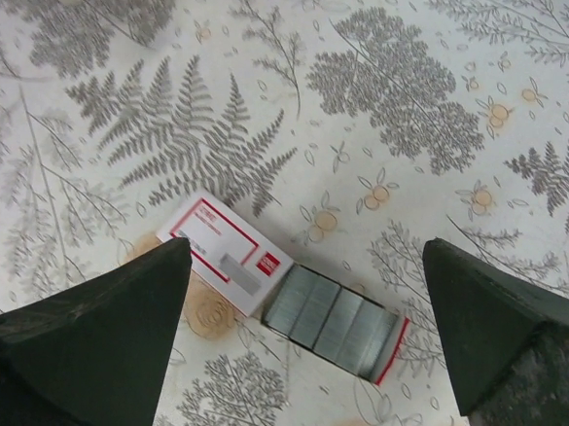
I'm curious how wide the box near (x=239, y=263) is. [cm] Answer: 3.7 cm or so.
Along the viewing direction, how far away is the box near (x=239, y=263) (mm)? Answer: Somewhere near 226 mm.
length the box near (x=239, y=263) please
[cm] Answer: About 6.7 cm, I think.
